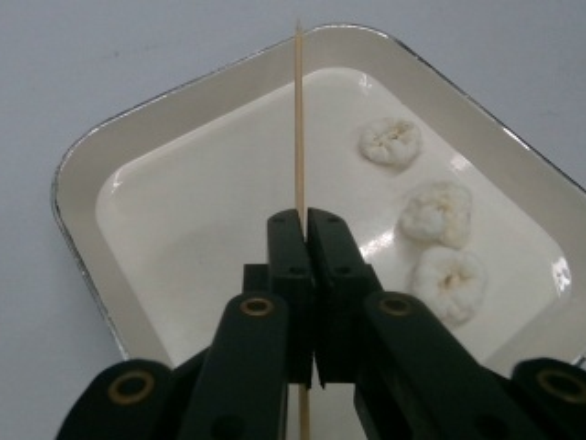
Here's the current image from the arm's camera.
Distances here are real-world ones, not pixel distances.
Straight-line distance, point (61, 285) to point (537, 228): 0.171 m.
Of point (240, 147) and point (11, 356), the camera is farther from point (240, 147).
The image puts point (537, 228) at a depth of 0.152 m.
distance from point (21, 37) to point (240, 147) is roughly 0.130 m
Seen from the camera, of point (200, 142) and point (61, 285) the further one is point (200, 142).
